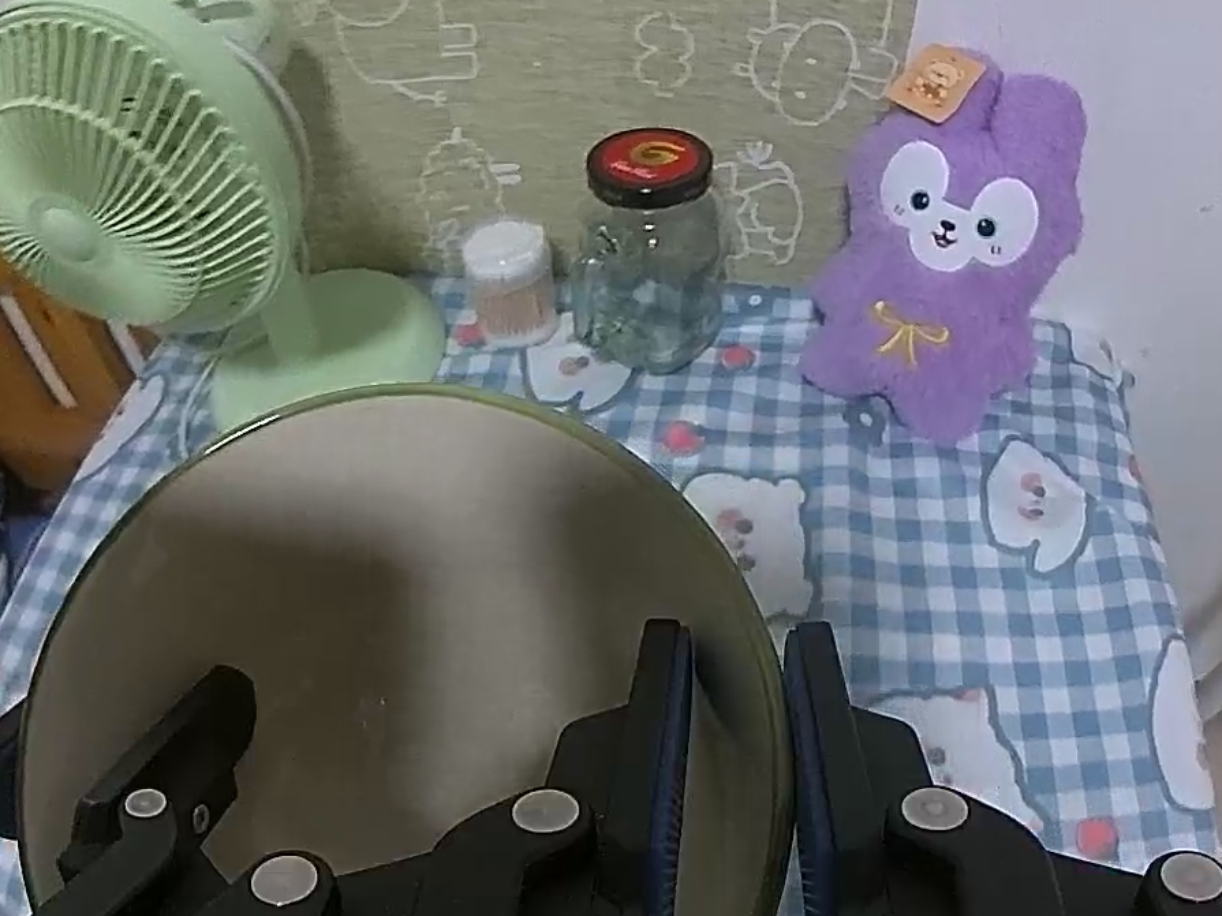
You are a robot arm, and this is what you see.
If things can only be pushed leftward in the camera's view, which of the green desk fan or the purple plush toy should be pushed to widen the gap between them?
The green desk fan
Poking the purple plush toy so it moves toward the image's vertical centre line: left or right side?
Right
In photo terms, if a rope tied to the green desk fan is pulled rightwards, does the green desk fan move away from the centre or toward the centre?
Toward the centre
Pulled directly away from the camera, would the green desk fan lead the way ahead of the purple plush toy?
No
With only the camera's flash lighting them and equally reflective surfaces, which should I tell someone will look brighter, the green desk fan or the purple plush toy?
The green desk fan
